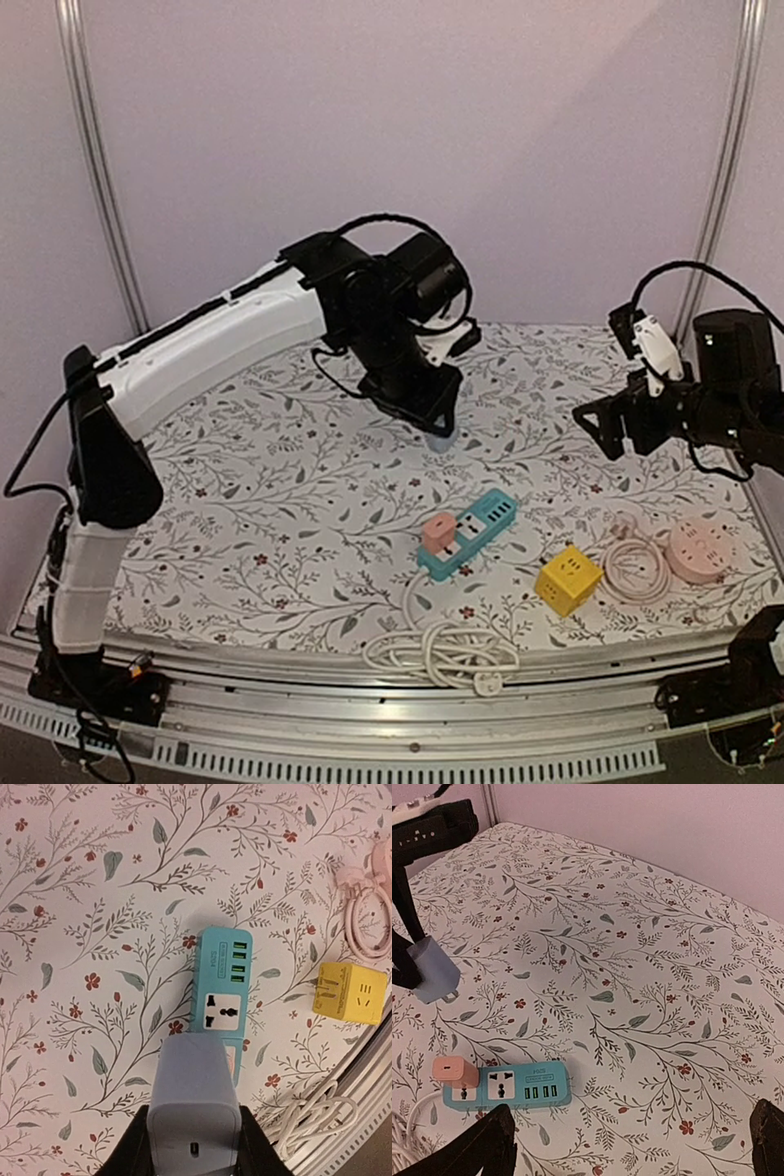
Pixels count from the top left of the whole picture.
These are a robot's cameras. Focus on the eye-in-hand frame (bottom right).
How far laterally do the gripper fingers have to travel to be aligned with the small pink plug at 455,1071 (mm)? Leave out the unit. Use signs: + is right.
-184

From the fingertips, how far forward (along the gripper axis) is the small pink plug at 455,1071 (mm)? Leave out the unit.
119

